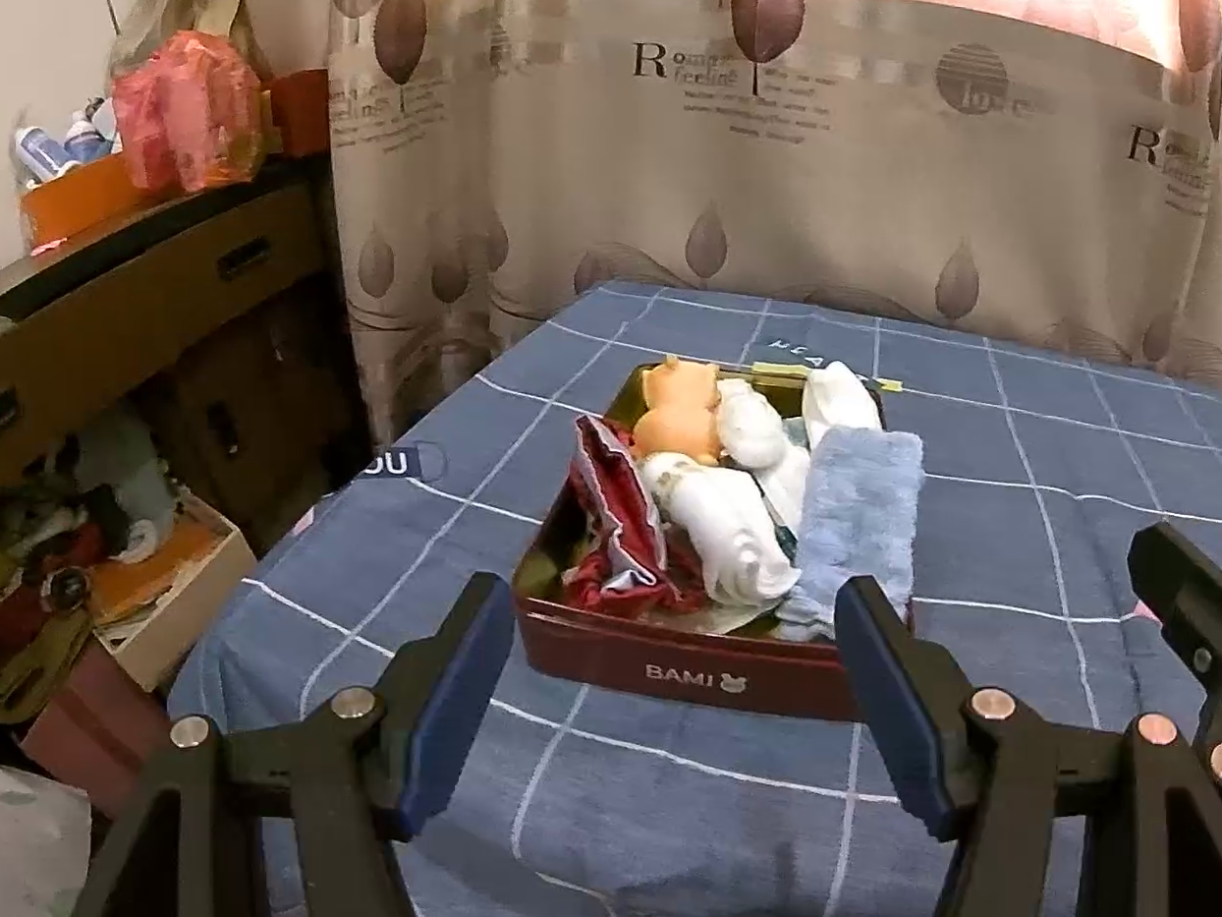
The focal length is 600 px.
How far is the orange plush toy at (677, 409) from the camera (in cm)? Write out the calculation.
Actual size ≈ 4.3 cm
Edge pixels: (646, 406), (717, 414)
Apparent size = √((717 − 646)² + (414 − 406)²) = 71 px
Distance = focal length × actual size ÷ apparent size = 600 × 4.3 ÷ 71 = 36.3 cm
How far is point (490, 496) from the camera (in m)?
0.38
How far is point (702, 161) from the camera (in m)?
0.62
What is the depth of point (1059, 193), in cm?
51.1
